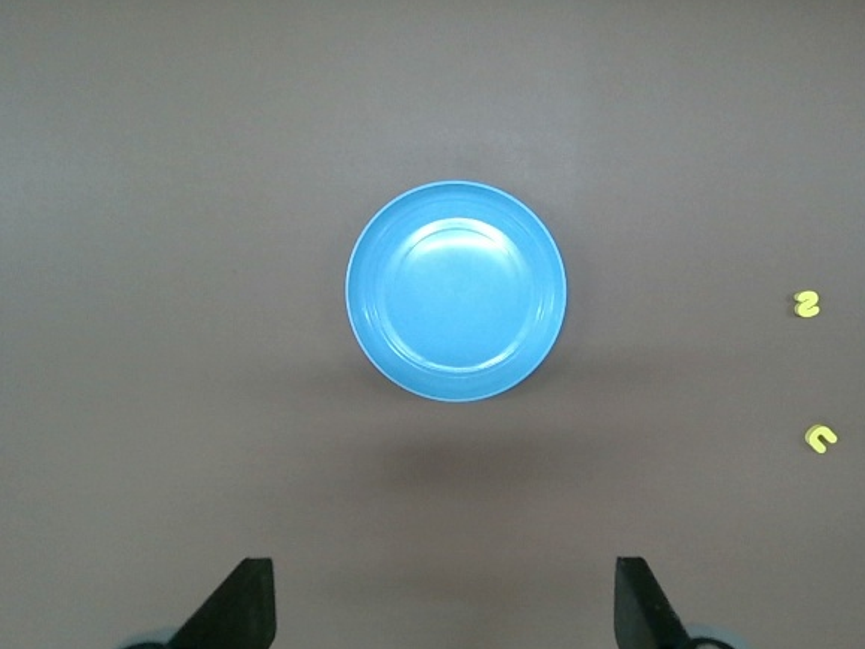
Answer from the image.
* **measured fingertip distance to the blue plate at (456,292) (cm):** 38.8
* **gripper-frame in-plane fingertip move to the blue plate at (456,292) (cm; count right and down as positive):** (-1.5, -8.3)
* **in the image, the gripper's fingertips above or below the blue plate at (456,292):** below
